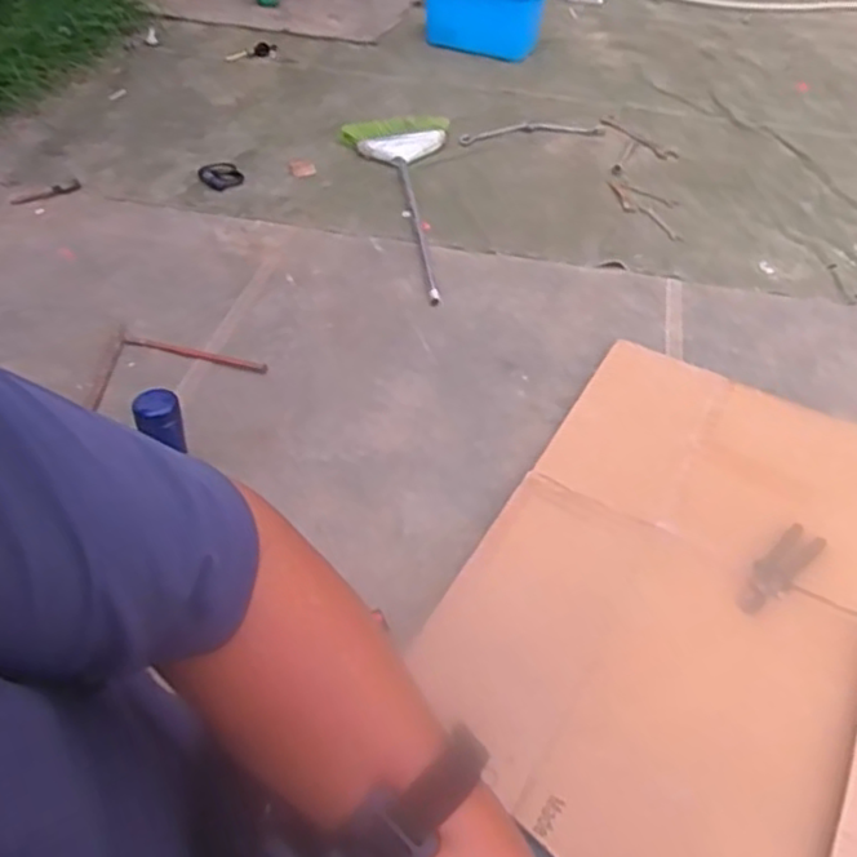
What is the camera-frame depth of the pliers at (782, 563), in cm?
110.2
